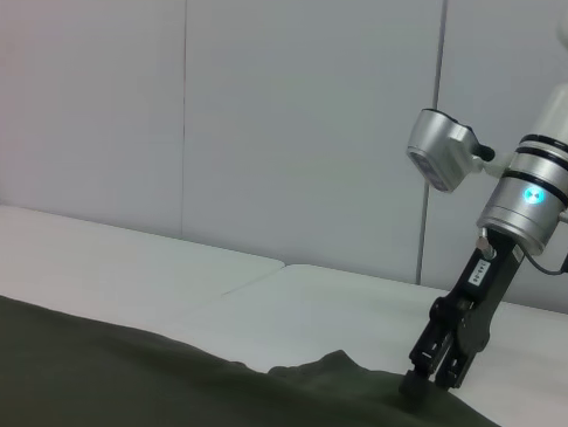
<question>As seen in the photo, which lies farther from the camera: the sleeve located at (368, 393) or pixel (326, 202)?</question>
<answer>Pixel (326, 202) is further.</answer>
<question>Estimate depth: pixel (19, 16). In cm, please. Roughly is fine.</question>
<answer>It's about 114 cm away.</answer>
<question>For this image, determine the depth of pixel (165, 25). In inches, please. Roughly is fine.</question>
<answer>41 in.</answer>
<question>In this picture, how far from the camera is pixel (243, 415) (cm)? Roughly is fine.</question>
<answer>It's roughly 55 cm from the lens.</answer>
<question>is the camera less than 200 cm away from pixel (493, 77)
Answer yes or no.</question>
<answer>Yes.</answer>
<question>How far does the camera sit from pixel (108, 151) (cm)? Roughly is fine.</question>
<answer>112 cm from the camera.</answer>
